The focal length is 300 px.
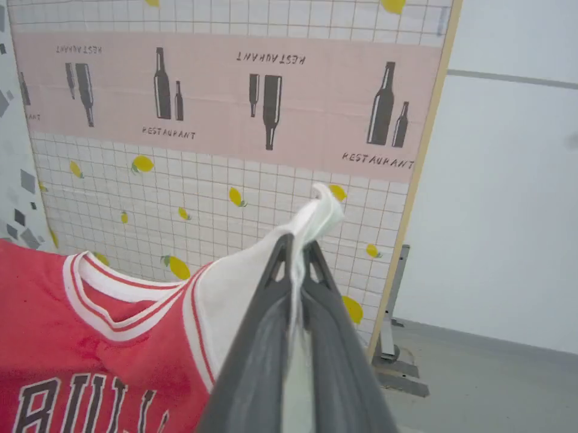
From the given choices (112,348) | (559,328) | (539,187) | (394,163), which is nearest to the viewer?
(112,348)

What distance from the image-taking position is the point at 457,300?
97.4 centimetres

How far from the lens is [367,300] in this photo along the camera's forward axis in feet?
2.843

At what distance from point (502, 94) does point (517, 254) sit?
464 mm

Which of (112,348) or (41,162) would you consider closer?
(112,348)

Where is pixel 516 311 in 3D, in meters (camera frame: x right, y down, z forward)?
(0.724, 0.303, 0.936)

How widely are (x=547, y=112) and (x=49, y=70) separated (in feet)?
4.615

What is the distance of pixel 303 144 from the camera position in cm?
76.0

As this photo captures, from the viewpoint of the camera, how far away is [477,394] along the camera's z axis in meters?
0.871

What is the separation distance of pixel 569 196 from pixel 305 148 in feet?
2.422

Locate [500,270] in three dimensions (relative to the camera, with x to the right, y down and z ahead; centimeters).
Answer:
(64.7, 16.5, 90.6)

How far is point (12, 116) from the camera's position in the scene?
0.964 m

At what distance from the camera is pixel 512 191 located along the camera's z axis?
829 mm

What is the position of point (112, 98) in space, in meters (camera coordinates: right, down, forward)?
(-0.509, -0.340, 0.844)

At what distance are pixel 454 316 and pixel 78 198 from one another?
134.6 cm

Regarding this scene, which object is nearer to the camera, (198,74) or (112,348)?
(112,348)

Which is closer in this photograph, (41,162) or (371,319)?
(371,319)

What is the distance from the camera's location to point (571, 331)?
0.918 metres

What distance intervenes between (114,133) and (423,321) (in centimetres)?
117.8

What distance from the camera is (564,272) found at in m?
0.861

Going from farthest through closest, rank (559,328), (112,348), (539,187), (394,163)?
(559,328)
(539,187)
(394,163)
(112,348)

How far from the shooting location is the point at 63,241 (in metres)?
1.114

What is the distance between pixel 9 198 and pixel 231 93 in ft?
3.369
